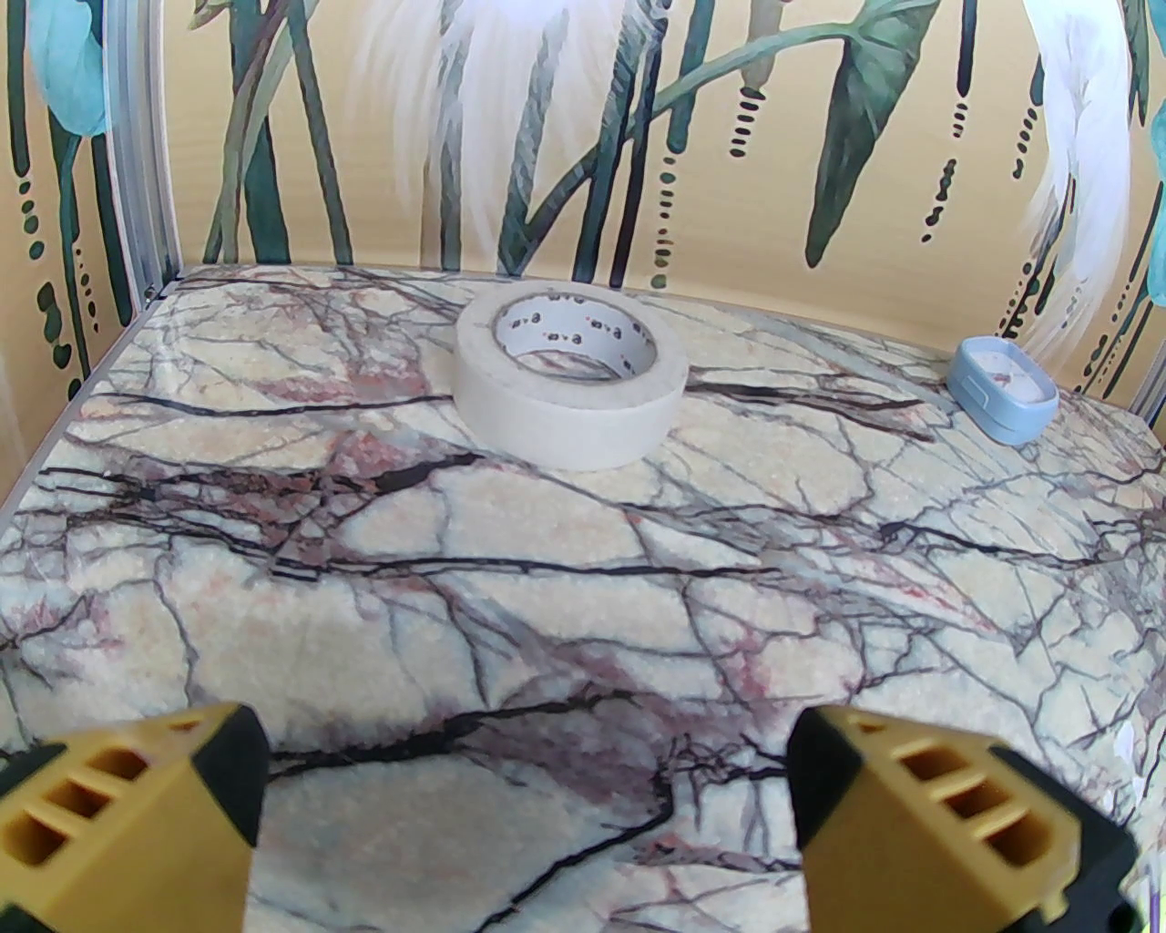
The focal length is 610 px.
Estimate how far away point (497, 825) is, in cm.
15.8
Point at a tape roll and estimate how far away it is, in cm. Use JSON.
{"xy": [570, 391], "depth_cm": 25.7}
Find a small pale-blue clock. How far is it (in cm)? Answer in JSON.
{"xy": [1001, 389], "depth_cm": 32.6}
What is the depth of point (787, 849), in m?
0.153
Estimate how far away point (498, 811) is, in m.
0.161
